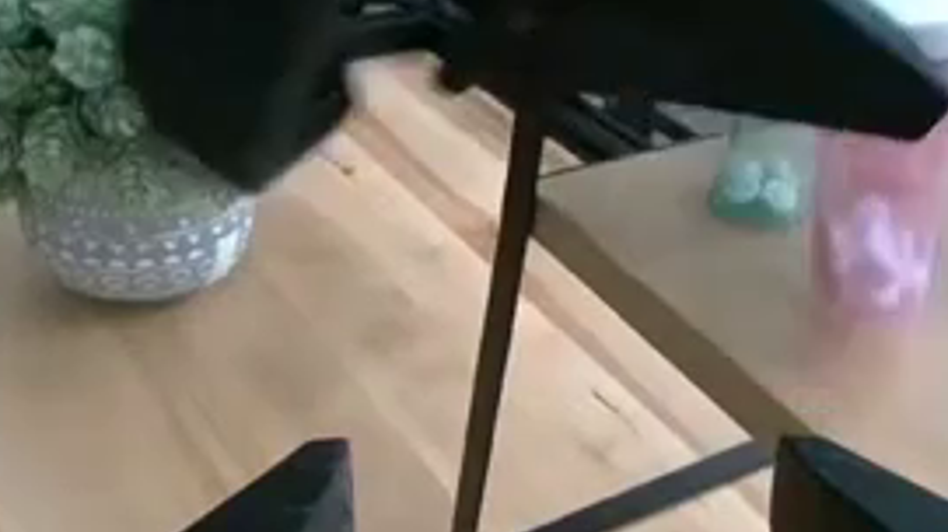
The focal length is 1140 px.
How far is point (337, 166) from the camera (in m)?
0.567
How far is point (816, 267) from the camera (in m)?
0.221
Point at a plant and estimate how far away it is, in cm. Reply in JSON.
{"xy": [26, 106], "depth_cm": 39.0}
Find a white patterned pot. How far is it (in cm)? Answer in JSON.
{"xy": [127, 250], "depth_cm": 42.7}
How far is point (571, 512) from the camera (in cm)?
38.0
